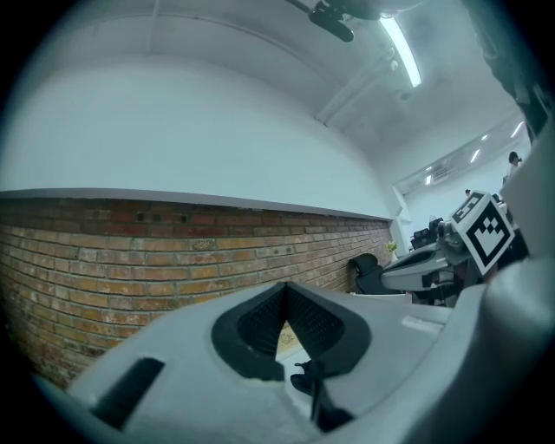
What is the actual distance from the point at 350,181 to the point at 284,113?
37.98 inches

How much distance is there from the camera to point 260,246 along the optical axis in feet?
2.173

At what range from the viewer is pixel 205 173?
476 mm

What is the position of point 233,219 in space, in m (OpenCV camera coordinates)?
(-0.236, -0.001, 0.629)

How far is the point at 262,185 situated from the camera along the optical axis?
616 millimetres

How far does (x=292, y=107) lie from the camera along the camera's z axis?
47.86 inches

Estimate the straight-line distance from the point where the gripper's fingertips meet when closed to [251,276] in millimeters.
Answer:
542

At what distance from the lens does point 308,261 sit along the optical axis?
798 mm

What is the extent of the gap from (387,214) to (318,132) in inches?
67.80

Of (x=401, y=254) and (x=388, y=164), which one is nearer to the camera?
(x=401, y=254)

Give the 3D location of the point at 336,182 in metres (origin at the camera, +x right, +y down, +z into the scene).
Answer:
(0.486, -0.328, 1.071)

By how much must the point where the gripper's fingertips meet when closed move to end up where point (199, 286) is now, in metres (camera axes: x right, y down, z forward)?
(-0.344, 0.220, 0.342)

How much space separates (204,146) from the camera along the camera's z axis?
506mm

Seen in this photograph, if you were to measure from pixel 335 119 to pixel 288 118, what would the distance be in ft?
3.307

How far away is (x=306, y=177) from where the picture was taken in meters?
0.840

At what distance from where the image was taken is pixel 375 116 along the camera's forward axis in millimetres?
1667

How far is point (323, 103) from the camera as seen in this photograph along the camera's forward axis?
1.484m

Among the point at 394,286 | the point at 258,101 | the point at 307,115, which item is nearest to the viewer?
the point at 394,286

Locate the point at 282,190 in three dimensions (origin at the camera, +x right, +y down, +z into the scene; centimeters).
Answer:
(0.6, -15.6, 67.5)

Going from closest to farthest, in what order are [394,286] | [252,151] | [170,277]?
[394,286] < [170,277] < [252,151]

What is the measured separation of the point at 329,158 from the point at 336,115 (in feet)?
3.221

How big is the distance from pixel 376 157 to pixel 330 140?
1902 millimetres

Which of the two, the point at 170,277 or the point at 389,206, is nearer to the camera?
the point at 170,277

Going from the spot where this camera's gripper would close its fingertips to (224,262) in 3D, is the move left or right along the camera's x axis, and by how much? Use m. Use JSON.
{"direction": "left", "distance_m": 0.262}

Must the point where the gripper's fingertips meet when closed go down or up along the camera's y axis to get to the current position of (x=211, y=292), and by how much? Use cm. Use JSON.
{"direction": "down", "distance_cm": 25.1}

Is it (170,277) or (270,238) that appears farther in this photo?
(270,238)

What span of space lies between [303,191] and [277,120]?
2.212 feet
